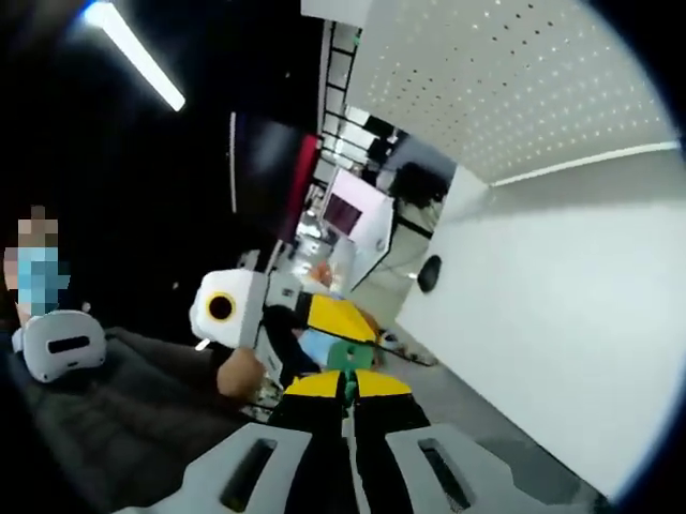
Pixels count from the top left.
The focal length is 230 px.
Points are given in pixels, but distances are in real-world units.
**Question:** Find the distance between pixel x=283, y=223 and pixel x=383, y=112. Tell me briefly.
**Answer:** Between pixel x=283, y=223 and pixel x=383, y=112, the distance is 711 millimeters.

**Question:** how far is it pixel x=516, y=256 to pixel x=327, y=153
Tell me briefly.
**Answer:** The estimated distance from pixel x=327, y=153 to pixel x=516, y=256 is 6452 millimeters.

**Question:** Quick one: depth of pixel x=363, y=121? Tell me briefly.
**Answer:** Pixel x=363, y=121 is at a depth of 4486 millimeters.

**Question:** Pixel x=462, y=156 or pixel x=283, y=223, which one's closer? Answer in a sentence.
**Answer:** In this photo, of pixel x=283, y=223 and pixel x=462, y=156, the one closer to the camera is pixel x=462, y=156.

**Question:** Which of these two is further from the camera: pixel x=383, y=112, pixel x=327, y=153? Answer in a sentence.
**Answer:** Between pixel x=383, y=112 and pixel x=327, y=153, the greater distance from the camera belongs to pixel x=327, y=153.

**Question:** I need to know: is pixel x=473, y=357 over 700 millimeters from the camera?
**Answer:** no

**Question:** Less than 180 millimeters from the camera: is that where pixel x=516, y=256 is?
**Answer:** no

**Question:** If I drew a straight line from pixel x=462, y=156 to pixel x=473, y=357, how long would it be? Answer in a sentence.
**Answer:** In the real scene, pixel x=462, y=156 and pixel x=473, y=357 are separated by 380 millimeters, point to point.

